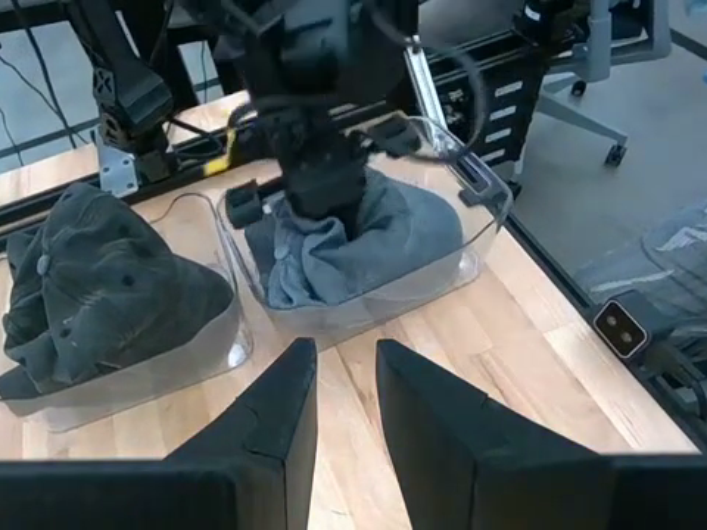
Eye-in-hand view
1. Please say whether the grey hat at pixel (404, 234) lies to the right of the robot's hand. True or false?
true
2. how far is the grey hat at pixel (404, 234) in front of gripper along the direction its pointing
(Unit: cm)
30.2 cm
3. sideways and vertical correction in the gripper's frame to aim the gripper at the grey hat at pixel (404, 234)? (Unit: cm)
right: 8.3 cm, down: 5.7 cm
